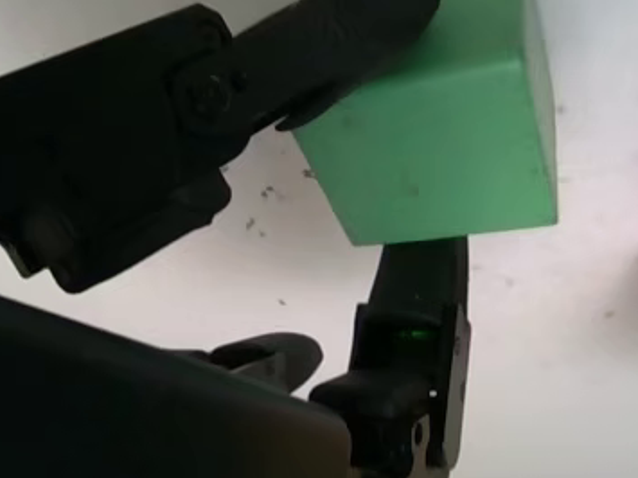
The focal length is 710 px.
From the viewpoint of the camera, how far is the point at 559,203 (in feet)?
0.769

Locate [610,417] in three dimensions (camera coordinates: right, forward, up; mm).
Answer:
(158, 388, -97)

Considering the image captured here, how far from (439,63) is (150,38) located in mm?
54

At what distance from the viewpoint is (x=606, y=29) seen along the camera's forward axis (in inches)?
6.86

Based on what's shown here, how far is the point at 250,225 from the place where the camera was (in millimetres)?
268

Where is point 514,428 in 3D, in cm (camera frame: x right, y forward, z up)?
(11.6, 42.2, -11.2)

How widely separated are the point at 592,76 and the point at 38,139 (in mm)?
153

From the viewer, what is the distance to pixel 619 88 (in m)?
0.190

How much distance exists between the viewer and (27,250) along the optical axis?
3.29 inches

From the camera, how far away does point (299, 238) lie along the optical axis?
0.890 feet

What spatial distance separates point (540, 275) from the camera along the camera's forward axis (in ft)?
0.898

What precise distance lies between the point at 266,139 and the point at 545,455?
1.092 ft

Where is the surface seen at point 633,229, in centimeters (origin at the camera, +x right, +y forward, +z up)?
(10.6, 24.2, 0.3)

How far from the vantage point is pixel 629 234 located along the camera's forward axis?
24.5 cm

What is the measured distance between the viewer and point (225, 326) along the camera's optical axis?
35.0cm
